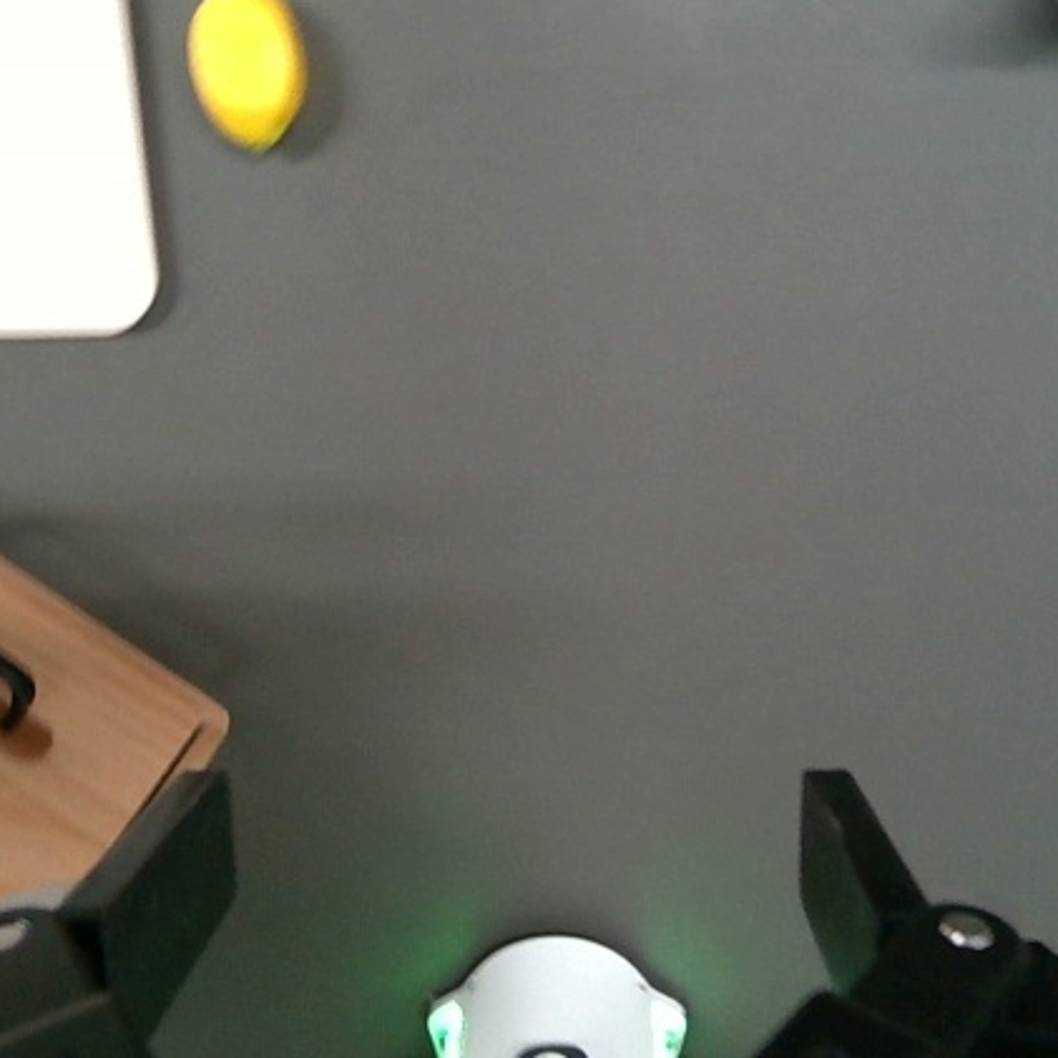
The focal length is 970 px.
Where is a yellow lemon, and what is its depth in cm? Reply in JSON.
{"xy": [245, 46], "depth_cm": 51.8}
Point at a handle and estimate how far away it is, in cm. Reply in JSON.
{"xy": [21, 687], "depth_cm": 51.4}
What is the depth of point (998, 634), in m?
0.656
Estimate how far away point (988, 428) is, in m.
0.618
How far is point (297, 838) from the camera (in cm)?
69.3
